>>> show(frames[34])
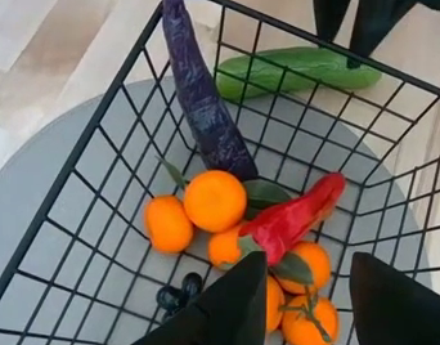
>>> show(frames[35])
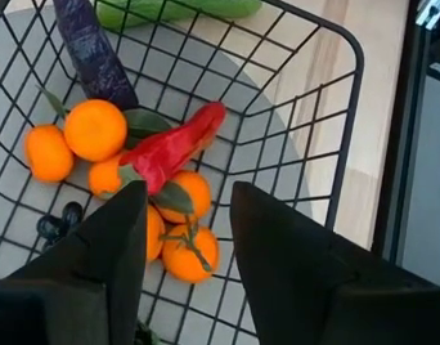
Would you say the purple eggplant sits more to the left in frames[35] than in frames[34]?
yes
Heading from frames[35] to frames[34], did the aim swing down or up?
up
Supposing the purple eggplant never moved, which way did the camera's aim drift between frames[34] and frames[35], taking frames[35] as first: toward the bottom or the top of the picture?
the top
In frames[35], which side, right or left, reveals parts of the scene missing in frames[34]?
right
